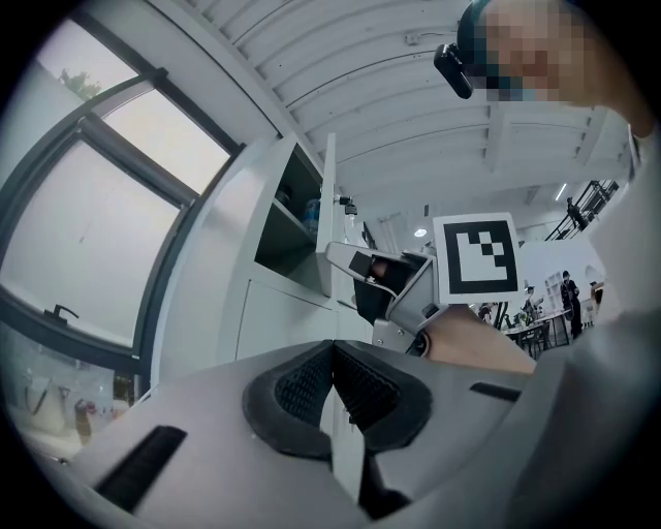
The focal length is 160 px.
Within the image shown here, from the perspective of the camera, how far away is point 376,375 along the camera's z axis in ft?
0.217

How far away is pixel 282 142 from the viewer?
386 mm

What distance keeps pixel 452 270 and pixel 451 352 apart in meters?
0.071

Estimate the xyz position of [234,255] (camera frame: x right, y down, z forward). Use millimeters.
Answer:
(-140, -11, 202)

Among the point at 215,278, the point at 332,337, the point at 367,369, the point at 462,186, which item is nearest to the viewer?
the point at 367,369

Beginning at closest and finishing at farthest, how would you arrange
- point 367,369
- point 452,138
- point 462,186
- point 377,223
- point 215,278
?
point 367,369, point 215,278, point 452,138, point 462,186, point 377,223

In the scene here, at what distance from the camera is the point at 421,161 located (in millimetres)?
1373

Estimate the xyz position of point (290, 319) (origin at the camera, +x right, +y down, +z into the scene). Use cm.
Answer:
(-7.7, 10.4, 27.1)

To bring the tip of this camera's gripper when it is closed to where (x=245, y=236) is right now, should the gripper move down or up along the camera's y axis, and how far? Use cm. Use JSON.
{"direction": "up", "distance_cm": 9.5}

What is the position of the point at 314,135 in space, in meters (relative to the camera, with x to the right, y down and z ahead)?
(-0.173, -1.213, 1.233)

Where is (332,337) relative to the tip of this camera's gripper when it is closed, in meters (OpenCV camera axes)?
(-0.010, 0.142, 0.278)

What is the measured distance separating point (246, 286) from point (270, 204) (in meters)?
0.163

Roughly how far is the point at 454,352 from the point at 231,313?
242 millimetres

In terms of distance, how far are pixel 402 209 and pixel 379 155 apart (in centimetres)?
65.3

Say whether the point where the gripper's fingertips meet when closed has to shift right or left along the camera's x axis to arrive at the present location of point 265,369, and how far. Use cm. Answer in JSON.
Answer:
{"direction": "left", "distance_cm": 4.1}

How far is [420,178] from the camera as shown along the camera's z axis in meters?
1.557

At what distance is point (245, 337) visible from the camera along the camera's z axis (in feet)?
0.603

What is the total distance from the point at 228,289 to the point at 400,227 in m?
5.934

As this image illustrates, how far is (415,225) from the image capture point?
5.256 metres

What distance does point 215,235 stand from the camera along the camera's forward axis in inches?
11.86

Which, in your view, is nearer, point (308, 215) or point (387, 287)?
point (387, 287)

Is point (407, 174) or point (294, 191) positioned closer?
point (294, 191)

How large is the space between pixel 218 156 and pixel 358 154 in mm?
1279

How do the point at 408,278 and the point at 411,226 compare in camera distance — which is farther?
the point at 411,226

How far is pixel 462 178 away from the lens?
4.647 feet

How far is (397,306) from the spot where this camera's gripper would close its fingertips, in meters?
0.045

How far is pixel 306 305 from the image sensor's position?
1.053 ft
